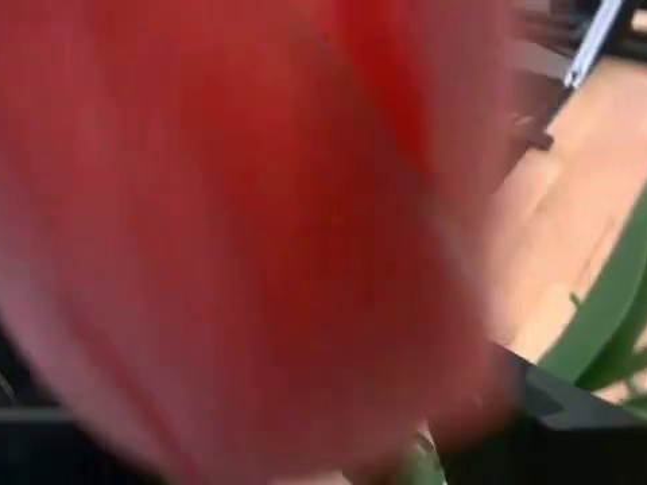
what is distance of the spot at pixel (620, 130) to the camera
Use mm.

Depth: 549 mm.

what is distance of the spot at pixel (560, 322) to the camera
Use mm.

Depth: 376 mm.

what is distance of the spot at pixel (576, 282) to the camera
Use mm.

Depth: 404 mm.

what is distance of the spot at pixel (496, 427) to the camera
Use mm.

Depth: 68 mm.

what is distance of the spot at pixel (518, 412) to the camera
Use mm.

Depth: 62 mm.

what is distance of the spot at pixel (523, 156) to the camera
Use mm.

Depth: 534 mm.

